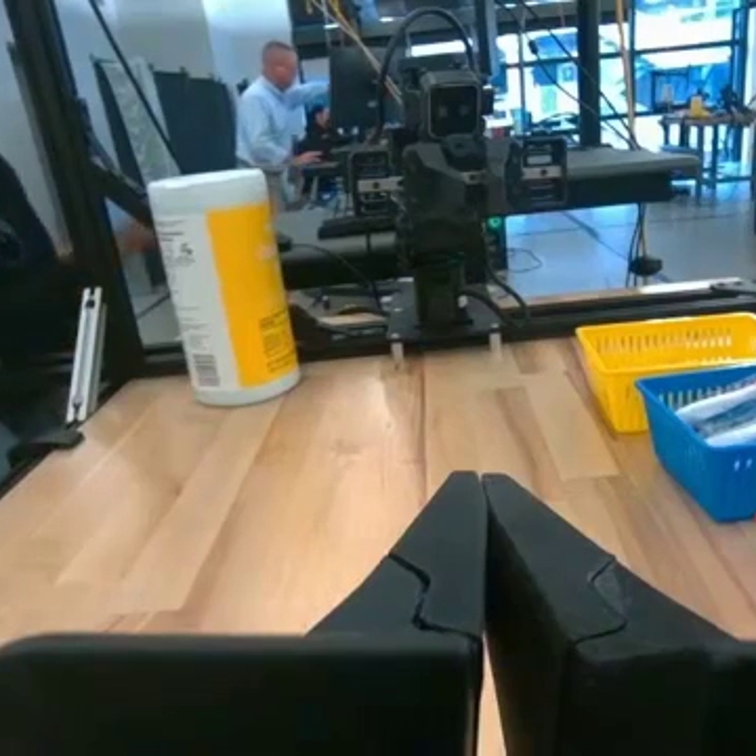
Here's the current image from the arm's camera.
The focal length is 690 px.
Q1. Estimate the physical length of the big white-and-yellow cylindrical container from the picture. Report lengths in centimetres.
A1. 20.9 cm.

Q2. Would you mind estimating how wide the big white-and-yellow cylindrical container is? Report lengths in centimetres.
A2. 9.9 cm.

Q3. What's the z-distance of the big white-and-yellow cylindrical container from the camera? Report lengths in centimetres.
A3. 59.3 cm.

